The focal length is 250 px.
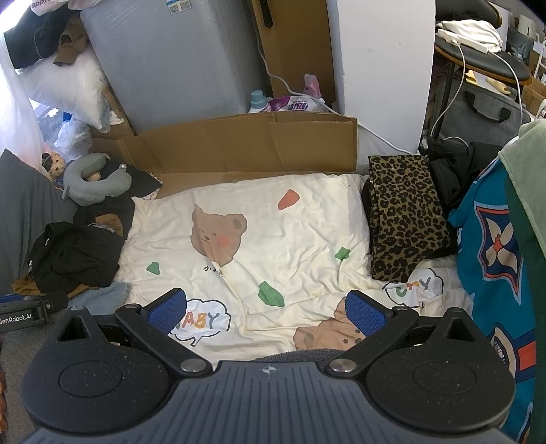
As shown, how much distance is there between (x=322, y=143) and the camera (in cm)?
65.1

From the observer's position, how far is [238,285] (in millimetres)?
621

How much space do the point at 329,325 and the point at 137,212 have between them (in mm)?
742

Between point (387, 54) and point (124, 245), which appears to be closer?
point (387, 54)

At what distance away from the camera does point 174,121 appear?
2.465 feet

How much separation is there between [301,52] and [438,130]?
1.713ft

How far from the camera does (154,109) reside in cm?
71.4

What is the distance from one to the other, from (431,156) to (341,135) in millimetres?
284

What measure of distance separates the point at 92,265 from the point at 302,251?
0.622 meters

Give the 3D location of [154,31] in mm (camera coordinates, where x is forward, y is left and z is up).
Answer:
(478, 317, 548)

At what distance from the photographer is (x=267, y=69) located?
747 millimetres

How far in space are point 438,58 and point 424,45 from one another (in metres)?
0.187

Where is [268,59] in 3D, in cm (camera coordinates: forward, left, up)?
(72.8, 0.5, 59.0)

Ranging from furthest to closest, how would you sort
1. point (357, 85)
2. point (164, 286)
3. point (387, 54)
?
point (164, 286), point (357, 85), point (387, 54)

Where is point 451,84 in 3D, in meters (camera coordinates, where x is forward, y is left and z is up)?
(0.524, -0.556, 0.448)

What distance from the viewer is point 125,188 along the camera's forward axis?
81.7 cm

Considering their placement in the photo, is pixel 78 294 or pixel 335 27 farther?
pixel 78 294

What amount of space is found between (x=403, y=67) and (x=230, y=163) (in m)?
0.594

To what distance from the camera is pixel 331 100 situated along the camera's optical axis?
0.806 meters

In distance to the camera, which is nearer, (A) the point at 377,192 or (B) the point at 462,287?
(B) the point at 462,287

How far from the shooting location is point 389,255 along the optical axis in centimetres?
53.2

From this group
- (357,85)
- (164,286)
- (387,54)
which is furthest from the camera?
(164,286)

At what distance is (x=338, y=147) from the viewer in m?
0.651
